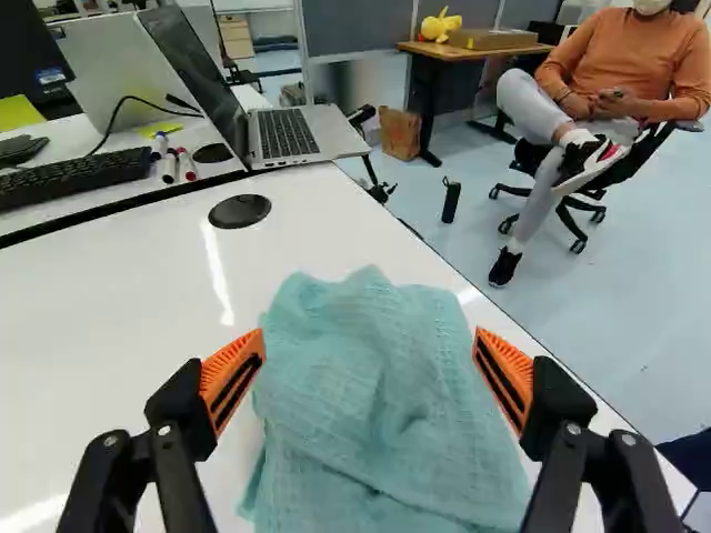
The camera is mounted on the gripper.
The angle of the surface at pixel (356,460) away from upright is 72 deg.
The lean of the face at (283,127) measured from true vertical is 90 deg.
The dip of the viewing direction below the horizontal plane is 46 deg.
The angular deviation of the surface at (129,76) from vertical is 20 deg.
